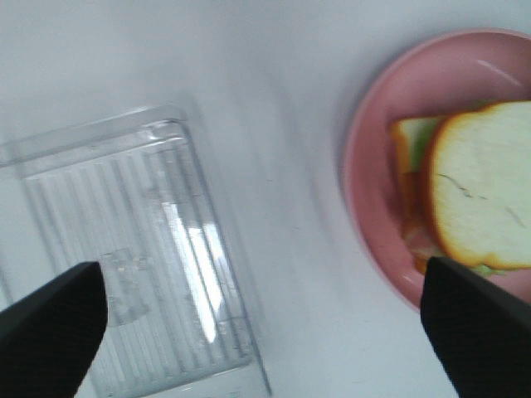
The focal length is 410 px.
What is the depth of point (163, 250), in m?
0.295
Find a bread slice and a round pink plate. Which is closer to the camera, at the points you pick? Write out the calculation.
Bread slice: pixel (476, 166), depth ≈ 25.1 cm
Round pink plate: pixel (461, 68), depth ≈ 29.6 cm
Comparison: 25.1 < 29.6
Closer to the camera: bread slice
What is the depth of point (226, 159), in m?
0.296
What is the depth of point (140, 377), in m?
0.298
